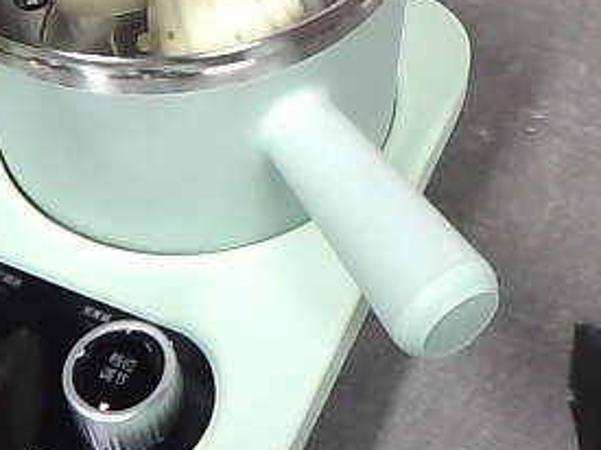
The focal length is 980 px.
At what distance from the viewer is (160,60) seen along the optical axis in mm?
268

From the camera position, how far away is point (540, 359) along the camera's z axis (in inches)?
14.74

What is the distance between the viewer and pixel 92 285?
13.00 inches

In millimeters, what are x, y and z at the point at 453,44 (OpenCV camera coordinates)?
(63, -74, 398)

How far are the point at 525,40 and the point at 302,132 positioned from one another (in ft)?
0.757

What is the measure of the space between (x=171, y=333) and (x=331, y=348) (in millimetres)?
51

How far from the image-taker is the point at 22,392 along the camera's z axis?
0.119 m

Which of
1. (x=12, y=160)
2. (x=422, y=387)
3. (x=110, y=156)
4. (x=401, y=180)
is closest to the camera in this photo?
(x=401, y=180)

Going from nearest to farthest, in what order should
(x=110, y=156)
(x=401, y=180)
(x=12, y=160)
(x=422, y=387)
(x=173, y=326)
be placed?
(x=401, y=180) < (x=110, y=156) < (x=173, y=326) < (x=12, y=160) < (x=422, y=387)

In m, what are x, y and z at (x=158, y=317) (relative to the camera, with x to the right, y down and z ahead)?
(-0.046, 0.030, 0.322)

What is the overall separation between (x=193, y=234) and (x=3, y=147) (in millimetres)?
75

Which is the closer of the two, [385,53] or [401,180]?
[401,180]

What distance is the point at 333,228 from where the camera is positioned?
0.273m

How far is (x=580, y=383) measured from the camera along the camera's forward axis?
120 mm

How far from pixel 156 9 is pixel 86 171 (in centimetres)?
6.4

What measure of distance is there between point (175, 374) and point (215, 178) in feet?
0.197

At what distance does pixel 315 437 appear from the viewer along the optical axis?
35.8cm

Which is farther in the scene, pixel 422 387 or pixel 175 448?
pixel 422 387

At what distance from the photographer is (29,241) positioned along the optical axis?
341 mm

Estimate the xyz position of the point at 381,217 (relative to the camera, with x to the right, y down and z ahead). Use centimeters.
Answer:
(2.2, -0.2, 26.3)

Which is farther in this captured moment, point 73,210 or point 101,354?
point 73,210

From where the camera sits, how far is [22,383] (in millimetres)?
119

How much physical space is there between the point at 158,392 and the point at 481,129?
0.219m
